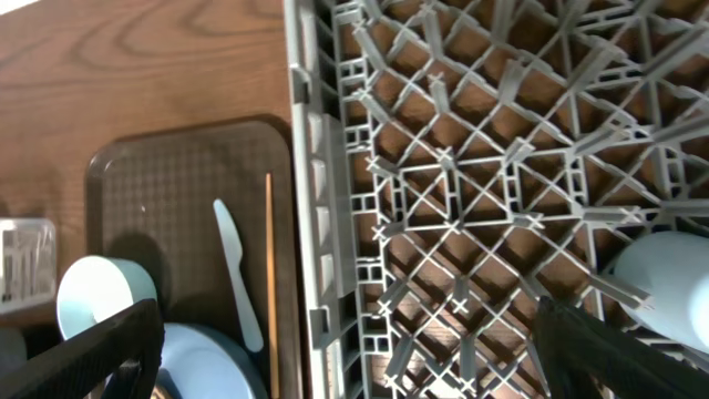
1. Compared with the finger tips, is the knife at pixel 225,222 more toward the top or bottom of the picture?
top
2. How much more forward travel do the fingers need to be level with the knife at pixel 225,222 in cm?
28.3 cm
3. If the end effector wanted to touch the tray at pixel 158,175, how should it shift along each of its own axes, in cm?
left 23.9 cm, down 8.7 cm and forward 33.9 cm
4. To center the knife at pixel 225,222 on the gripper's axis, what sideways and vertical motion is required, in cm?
left 14.3 cm and down 12.2 cm
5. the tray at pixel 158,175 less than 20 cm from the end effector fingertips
no
